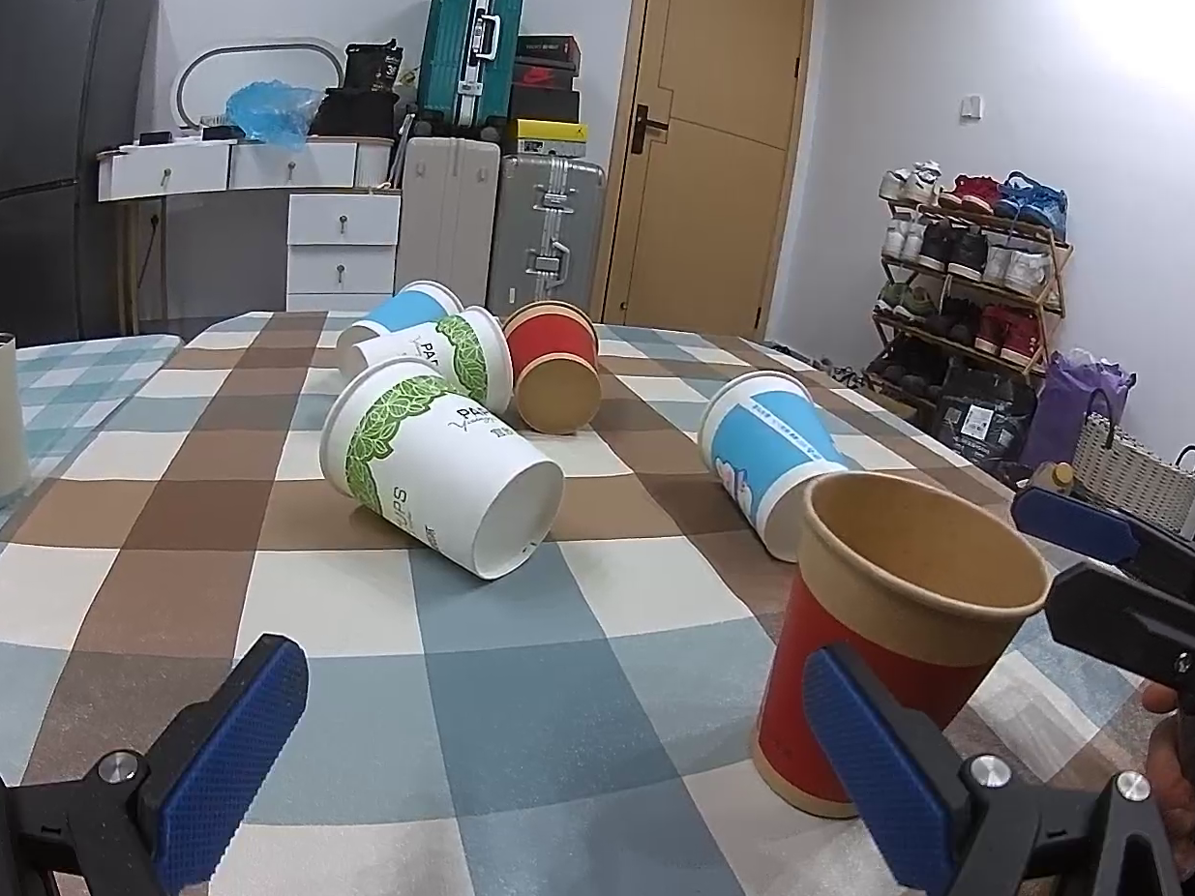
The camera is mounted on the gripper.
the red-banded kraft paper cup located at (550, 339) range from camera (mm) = 378
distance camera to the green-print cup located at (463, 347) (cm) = 34
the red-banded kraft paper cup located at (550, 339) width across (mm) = 50
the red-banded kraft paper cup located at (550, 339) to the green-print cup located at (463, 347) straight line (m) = 0.06
